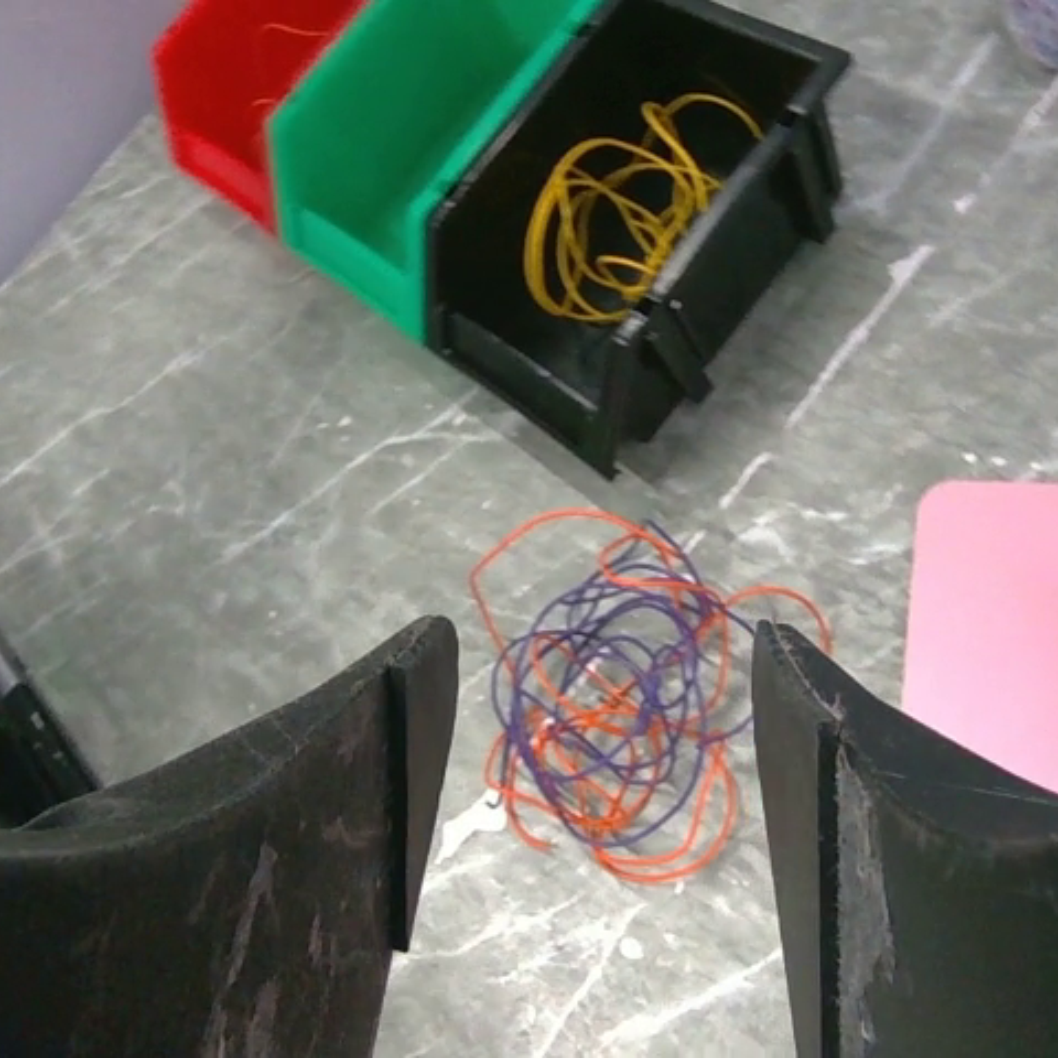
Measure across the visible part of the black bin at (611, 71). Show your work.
Real size ≈ 12.8 cm
Edge pixels: (520, 109), (762, 294)
Apparent size = √((762 − 520)² + (294 − 109)²) = 305 px
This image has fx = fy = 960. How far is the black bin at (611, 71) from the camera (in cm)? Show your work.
Depth = focal length × real size ÷ apparent size = 960 × 12.8 ÷ 305 = 40.3 cm
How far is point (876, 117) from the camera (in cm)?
43.7
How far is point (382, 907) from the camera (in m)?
0.107
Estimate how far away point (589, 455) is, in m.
0.388
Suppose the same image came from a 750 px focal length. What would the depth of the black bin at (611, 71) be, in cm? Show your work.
Depth = focal length × real size ÷ apparent size = 750 × 12.8 ÷ 305 = 31.5 cm
